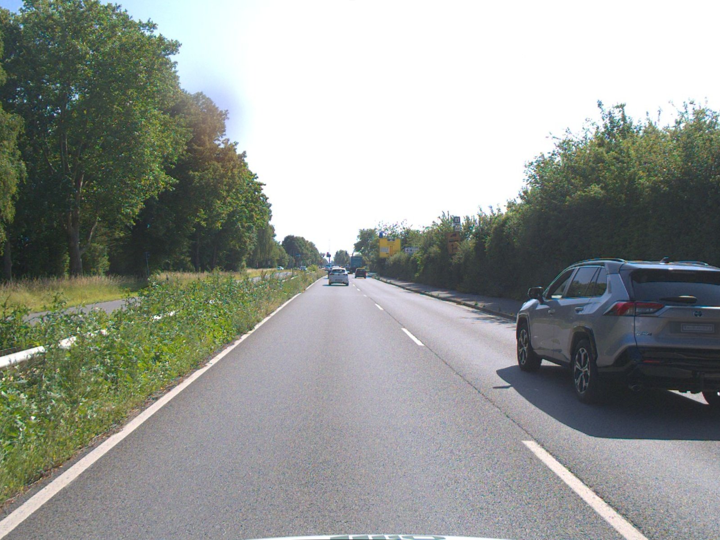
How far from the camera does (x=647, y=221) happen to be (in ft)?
68.6

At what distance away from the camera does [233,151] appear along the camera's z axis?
2526 inches

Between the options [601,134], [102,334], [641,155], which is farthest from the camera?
[601,134]

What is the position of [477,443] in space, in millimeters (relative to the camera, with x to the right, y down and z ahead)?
(1032, 1453, 6430)

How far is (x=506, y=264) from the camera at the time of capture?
1435 inches

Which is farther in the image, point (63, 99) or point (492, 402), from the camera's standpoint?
point (63, 99)

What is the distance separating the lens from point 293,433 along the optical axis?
669cm

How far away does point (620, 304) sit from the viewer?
26.3 ft

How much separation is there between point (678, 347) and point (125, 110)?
39626 mm

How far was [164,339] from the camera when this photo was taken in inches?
379

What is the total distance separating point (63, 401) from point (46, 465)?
46.1 inches

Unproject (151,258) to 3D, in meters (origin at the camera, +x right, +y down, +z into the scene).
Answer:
(-17.11, -0.92, 59.33)

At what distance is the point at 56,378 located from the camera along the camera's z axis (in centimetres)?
629

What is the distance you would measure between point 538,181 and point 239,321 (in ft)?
52.6

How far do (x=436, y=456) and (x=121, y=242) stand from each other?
5956 cm

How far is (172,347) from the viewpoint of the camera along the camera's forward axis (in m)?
9.66

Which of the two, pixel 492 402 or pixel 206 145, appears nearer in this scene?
pixel 492 402

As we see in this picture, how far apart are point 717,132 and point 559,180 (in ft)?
27.5

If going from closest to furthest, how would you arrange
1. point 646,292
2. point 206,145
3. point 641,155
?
point 646,292 < point 641,155 < point 206,145

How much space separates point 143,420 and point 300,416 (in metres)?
1.55

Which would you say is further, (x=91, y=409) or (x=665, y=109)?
(x=665, y=109)

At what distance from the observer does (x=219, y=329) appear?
44.0 ft

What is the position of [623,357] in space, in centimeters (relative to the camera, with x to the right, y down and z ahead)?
(270, 86, 752)
